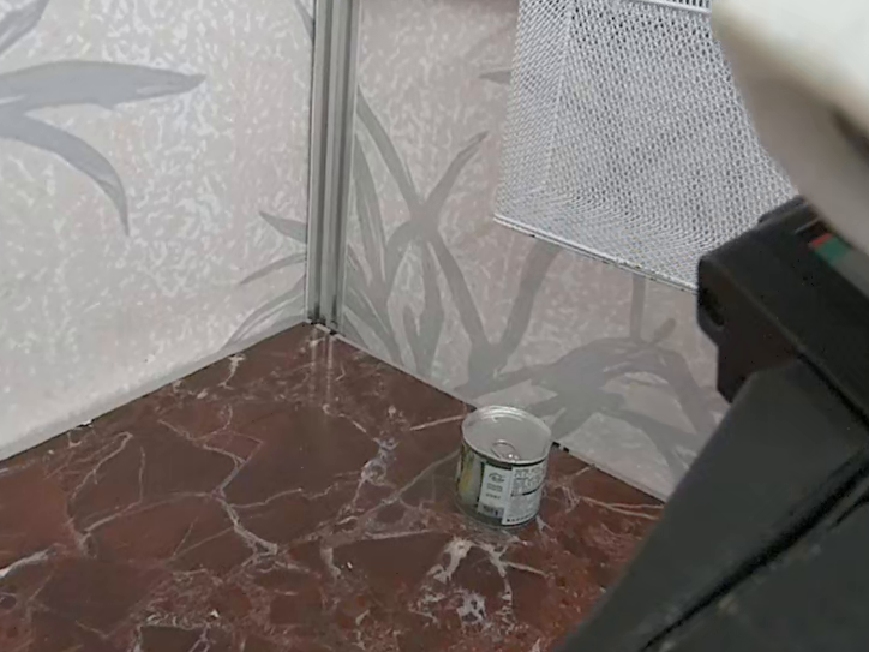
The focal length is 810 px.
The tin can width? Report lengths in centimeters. 7 cm
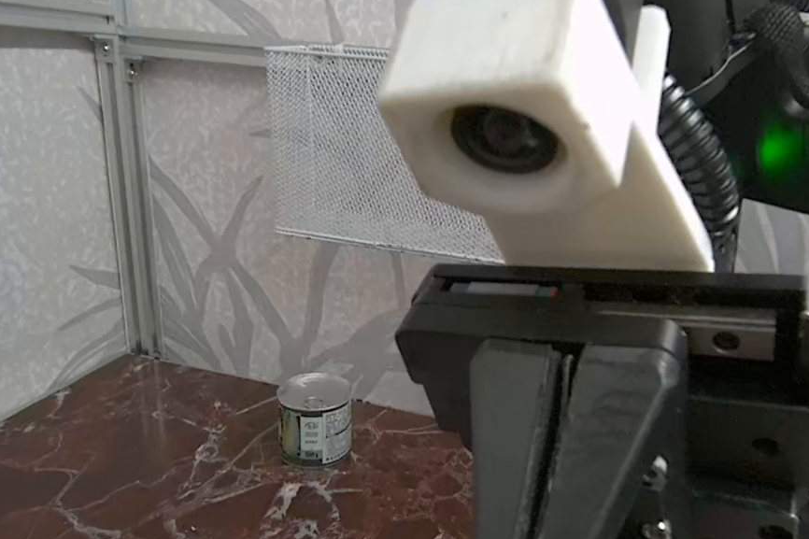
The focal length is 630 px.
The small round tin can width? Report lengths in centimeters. 7 cm
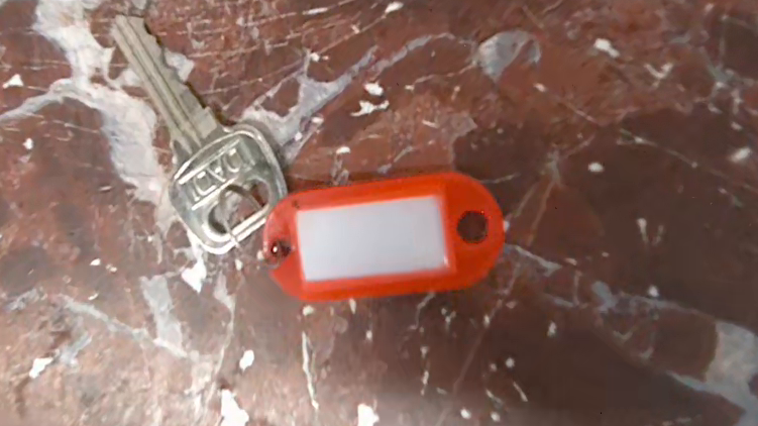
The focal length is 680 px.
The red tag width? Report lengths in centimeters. 2 cm
